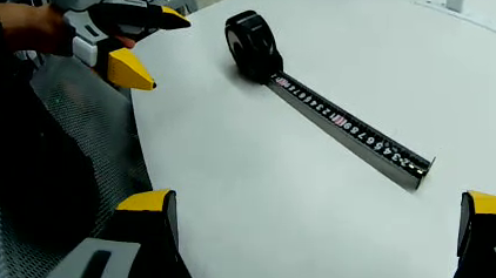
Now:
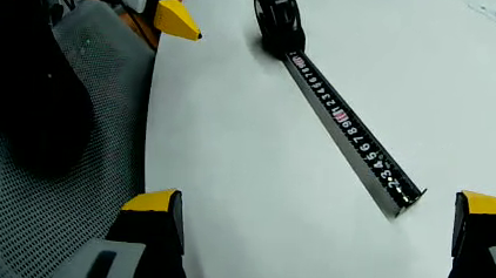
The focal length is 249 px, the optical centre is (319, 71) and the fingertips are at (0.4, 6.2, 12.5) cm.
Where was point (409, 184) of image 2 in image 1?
[418, 159]
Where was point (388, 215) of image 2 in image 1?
[408, 188]
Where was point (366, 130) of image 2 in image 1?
[366, 126]
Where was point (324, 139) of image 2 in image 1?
[329, 144]
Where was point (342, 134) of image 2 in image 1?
[347, 135]
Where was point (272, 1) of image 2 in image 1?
[247, 30]
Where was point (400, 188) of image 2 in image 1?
[412, 164]
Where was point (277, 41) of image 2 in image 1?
[257, 67]
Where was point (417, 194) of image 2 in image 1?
[428, 164]
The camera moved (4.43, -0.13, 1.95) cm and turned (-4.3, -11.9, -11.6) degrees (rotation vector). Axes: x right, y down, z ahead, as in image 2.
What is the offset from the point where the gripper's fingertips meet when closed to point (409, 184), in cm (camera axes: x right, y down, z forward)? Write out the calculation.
In image 1: (418, 159)
Lens distortion: noticeable, but triangulation still works here
With the camera's turn undone = (418, 159) rotated by (4.3, 11.9, 11.6) degrees = (460, 171)
Shift in x = 460 - 409 = 51 px
Pixels from centre = 460 - 319 = 141 px
Depth = (focal length · move right - pixels from centre · move ahead) / shift = (249 · 4.43 - 141 · 1.95) / 51 = (1103.07 - 274.95) / 51 = 828.12 / 51 = 16.2 cm
Right of the camera ≈ 6.7 cm
Down from the camera ≈ 8.3 cm
From the fingertips = (right, down, depth) - fingertips = (6.7, 8.3, 16.2) - (0.4, 6.2, 12.5) = (6.3, 2.1, 3.7) cm
Would closing now pinch that exact spot? no
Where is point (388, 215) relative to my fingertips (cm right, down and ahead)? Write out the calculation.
In image 1: (408, 188)
Lens distortion: noticeable, but triangulation still works here
With the camera's turn undone = (408, 188) rotated by (4.3, 11.9, 11.6) degrees = (441, 197)
Shift in x = 441 - 388 = 53 px
Pixels from centre = 441 - 319 = 122 px
Depth = (focal length · move right - pixels from centre · move ahead) / shift = (249 · 4.43 - 122 · 1.95) / 53 = (1103.07 - 237.9) / 53 = 865.17 / 53 = 16.3 cm
Right of the camera ≈ 5.3 cm
Down from the camera ≈ 11.0 cm
From the fingertips = (right, down, depth) - fingertips = (5.3, 11.0, 16.3) - (0.4, 6.2, 12.5) = (4.9, 4.8, 3.8) cm
Would closing now pinch that exact spot? no
